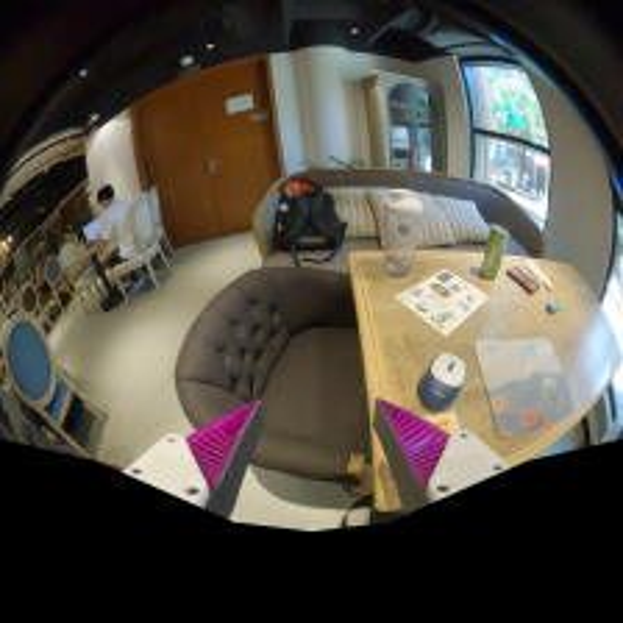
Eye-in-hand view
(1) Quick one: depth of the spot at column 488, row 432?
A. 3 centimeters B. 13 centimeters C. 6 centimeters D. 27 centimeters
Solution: D. 27 centimeters
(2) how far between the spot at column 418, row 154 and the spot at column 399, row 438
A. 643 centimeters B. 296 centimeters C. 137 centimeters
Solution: B. 296 centimeters
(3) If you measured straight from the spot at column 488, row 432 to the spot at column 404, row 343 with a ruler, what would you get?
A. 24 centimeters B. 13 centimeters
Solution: A. 24 centimeters
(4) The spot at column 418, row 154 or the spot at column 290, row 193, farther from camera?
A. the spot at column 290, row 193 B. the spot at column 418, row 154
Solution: B. the spot at column 418, row 154
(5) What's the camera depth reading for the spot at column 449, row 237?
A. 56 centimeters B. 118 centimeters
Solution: B. 118 centimeters
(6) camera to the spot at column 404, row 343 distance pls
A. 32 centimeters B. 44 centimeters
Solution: B. 44 centimeters
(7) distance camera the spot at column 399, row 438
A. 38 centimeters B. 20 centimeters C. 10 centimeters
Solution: C. 10 centimeters
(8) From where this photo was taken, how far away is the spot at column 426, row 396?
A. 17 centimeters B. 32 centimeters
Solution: B. 32 centimeters
